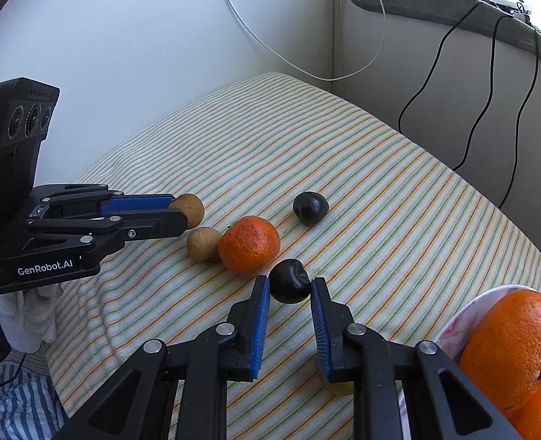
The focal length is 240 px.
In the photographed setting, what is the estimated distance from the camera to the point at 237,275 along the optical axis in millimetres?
155

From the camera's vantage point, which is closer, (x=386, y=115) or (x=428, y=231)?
(x=428, y=231)

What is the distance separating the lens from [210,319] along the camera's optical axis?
5.42 inches

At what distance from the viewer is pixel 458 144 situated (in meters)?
0.266

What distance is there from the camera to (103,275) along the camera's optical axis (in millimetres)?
158

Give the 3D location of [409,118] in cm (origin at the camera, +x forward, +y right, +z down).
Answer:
(32.0, 22.7, -17.1)

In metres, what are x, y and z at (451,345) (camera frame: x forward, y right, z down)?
(0.086, 0.095, 0.067)

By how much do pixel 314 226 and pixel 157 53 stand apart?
290 millimetres

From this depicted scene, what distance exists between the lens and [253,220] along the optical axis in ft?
0.463

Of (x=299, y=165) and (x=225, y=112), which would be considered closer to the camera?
(x=299, y=165)

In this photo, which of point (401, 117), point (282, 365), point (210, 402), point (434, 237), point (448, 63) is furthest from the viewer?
point (401, 117)

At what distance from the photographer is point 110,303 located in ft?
0.473

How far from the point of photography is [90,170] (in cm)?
25.6

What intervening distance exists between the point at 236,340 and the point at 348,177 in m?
0.157

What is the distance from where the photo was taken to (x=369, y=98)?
1.211 ft

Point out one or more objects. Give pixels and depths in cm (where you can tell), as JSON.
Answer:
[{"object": "dark plum", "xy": [289, 281], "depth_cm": 11.3}, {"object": "white plate", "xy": [456, 323], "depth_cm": 8.7}, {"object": "yellowish fruit", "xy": [338, 385]}]

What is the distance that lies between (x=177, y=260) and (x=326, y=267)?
4.17 inches

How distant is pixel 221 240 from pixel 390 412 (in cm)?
12.5
